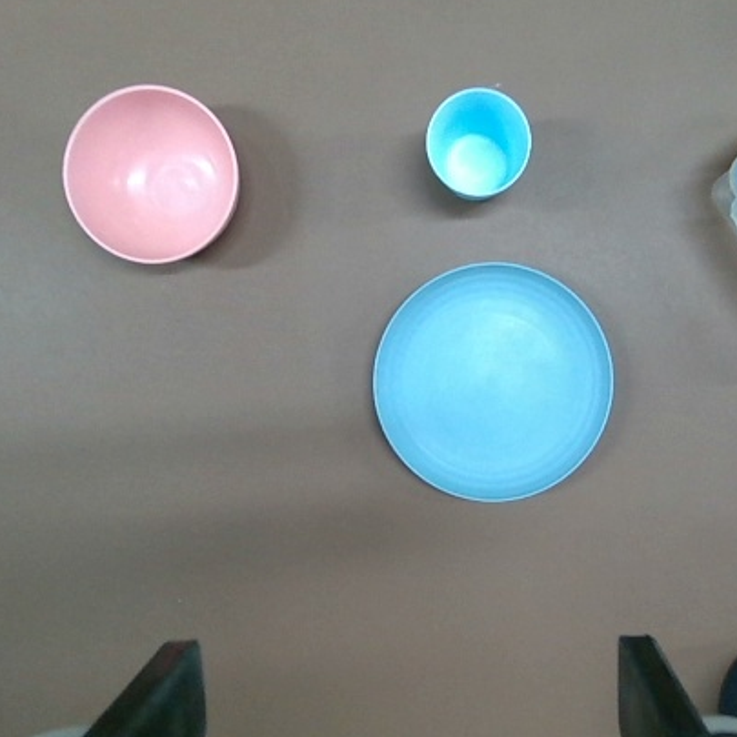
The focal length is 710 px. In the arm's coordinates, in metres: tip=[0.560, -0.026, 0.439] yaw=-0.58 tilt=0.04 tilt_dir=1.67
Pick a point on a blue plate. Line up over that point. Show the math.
Blue plate: at (492, 383)
Where the gripper would land: (454, 415)
Offset right in the picture ≈ 0.032 m
Offset up in the picture ≈ 0.027 m
Picture right, in the arm's axes = (cos(yaw), sin(yaw)) = (cos(-0.58), sin(-0.58)) = (0.836, -0.548)
Picture up, in the arm's axes = (-sin(yaw), cos(yaw)) = (0.548, 0.836)
Move = offset right × picture right + offset up × picture up = 0.032 × (0.836, -0.548) + 0.027 × (0.548, 0.836) = (0.042, 0.005) m
New position = tip + move = (0.560, -0.026) + (0.042, 0.005) = (0.602, -0.021) m
Length of the move = √(0.042² + 0.005²) = 0.042 m
Lined up to begin with (within 0.02 m)? 0.042 ≥ 0.02, so no
